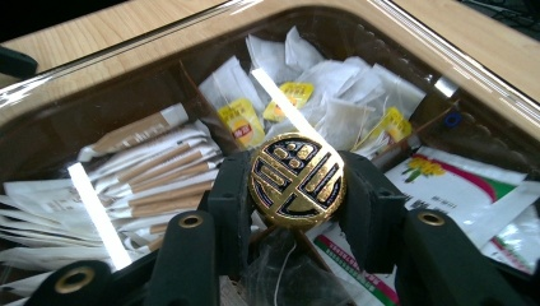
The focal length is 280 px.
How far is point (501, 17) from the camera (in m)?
1.41
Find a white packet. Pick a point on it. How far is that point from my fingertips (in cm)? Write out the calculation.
Where the fingertips would meet: pixel (291, 169), depth ≈ 11.2 cm
White packet: pixel (152, 125), depth ≈ 16.5 cm
Ahead = object depth − fingertip depth = 16.5 − 11.2 = 5.3 cm
Right of the fingertips ≈ -7.9 cm
Down from the fingertips ≈ -2.3 cm
Straight-line distance = √(ahead² + right² + down²) = √(5.3² + (-7.9)² + (-2.3)²) = 9.8 cm
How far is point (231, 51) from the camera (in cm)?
19.4
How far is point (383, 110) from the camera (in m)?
0.17
